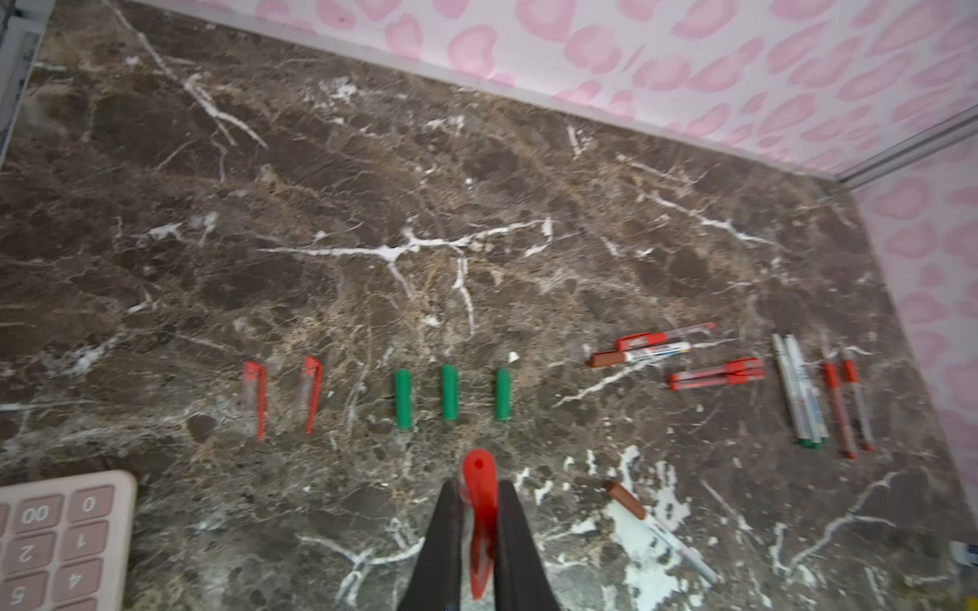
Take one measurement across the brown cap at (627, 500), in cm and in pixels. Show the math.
Physical size ≈ 4.6 cm
Opposite edges: (606, 482), (645, 516)
Size in the image = sqrt((645 - 606)^2 + (516 - 482)^2) = 52 px
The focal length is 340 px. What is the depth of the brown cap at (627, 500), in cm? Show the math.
Distance from the camera = focal length * physical size / size in the image = 340 * 4.6 / 52 = 30.1 cm
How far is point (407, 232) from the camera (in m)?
0.317
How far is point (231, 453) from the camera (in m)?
0.232
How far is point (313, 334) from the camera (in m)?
0.268
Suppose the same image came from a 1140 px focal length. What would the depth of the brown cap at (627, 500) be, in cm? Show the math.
Distance from the camera = focal length * physical size / size in the image = 1140 * 4.6 / 52 = 100.8 cm
